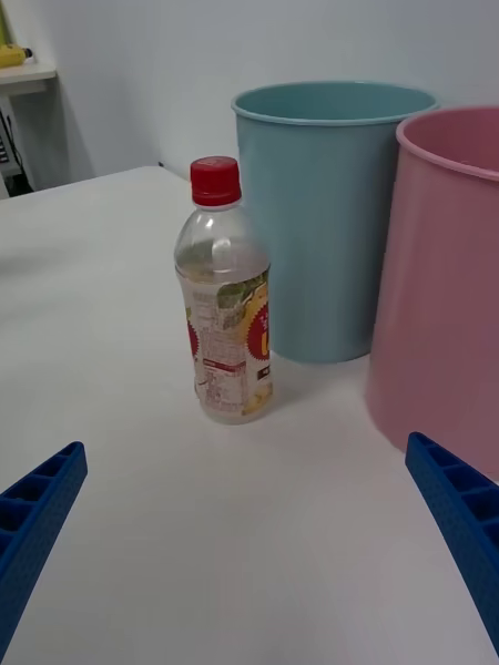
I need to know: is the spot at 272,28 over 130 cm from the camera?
no
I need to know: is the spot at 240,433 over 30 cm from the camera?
yes
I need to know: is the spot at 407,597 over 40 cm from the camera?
no
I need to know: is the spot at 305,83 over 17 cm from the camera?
yes
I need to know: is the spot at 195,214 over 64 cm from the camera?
no
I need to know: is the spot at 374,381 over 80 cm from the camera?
no
